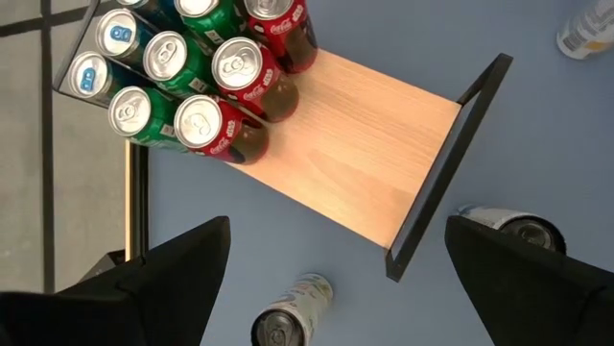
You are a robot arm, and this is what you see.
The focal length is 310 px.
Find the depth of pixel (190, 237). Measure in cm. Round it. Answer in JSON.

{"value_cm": 9}

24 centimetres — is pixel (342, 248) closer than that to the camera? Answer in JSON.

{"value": false}

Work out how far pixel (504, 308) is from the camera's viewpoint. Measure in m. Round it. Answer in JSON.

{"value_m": 0.08}

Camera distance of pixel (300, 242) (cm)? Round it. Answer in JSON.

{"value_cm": 45}

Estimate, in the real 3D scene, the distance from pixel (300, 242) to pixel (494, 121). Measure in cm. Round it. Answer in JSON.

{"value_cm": 31}

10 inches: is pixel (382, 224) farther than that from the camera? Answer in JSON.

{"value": true}

